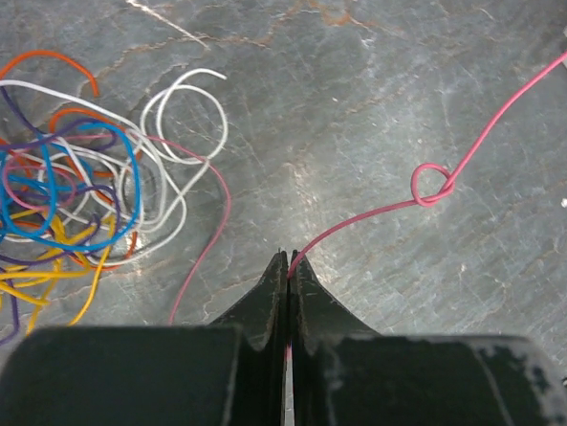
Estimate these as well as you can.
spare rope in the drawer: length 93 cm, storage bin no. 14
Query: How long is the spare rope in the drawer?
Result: 93 cm
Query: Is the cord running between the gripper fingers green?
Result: No, it's pink.
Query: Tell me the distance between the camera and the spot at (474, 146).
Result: 24.3 cm
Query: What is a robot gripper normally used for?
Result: It's used for grasping and holding objects so they can be moved or worked on.
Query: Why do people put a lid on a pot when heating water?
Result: It traps heat and steam, so the water boils faster.
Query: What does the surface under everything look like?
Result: It's a dark grey, stone-like surface with pale speckles and some brownish veins.
